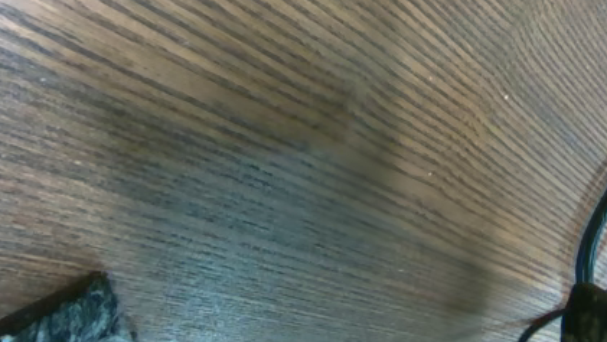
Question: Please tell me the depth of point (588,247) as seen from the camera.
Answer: About 7.5 inches.

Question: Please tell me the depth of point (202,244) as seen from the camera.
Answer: About 4.3 inches.

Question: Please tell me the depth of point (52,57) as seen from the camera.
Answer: About 3.2 inches.

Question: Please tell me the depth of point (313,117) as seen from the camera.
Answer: About 4.3 inches.

